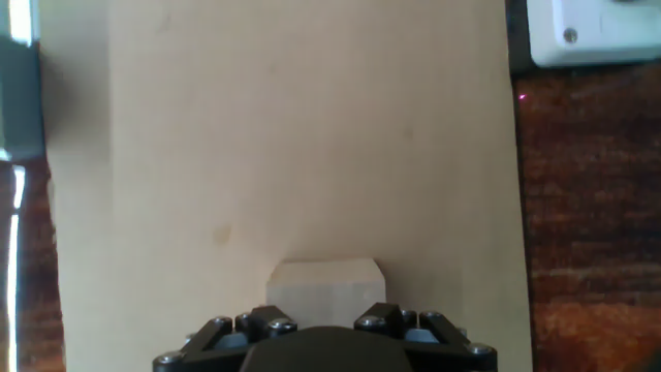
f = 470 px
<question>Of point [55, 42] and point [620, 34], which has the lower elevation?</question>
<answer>point [55, 42]</answer>
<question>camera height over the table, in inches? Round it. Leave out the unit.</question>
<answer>12</answer>
